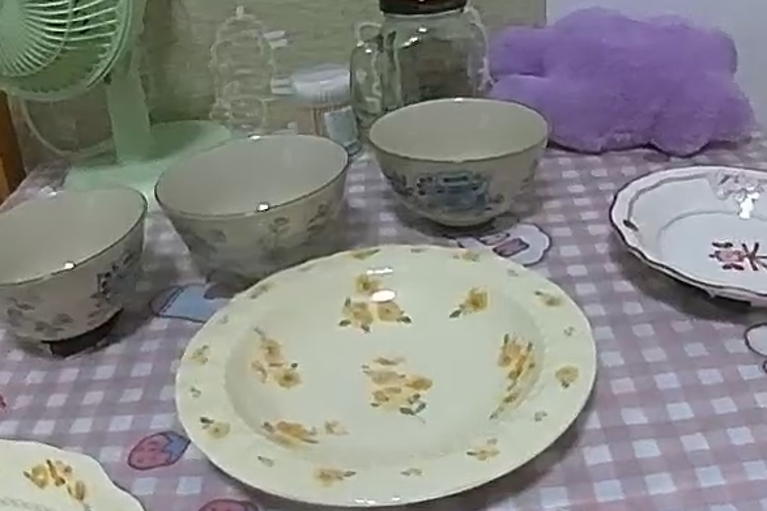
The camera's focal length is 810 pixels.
which way does the top bowl at (478,133) need to move to get to the purple plush at (609,81)? left or right?
Answer: right
Would the robot find the top bowl at (478,133) too wide for its fingers, which open to 2 inches? Answer yes or no.
Answer: yes
